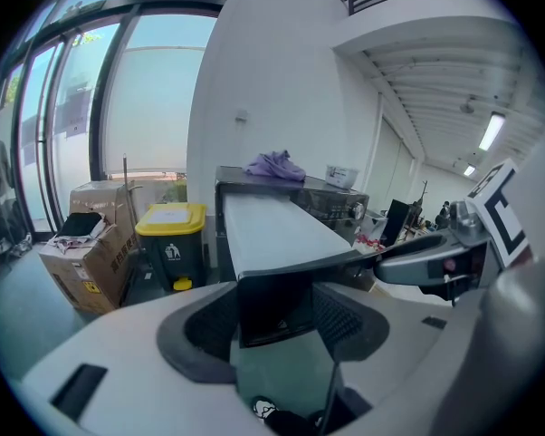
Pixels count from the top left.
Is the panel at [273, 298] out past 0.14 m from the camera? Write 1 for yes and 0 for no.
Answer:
0
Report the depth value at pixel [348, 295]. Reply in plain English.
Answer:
From the lens, pixel [348, 295] is about 0.063 m away.
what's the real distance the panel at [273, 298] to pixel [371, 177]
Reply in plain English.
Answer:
The actual distance between the panel at [273, 298] and pixel [371, 177] is close to 2.874 m.
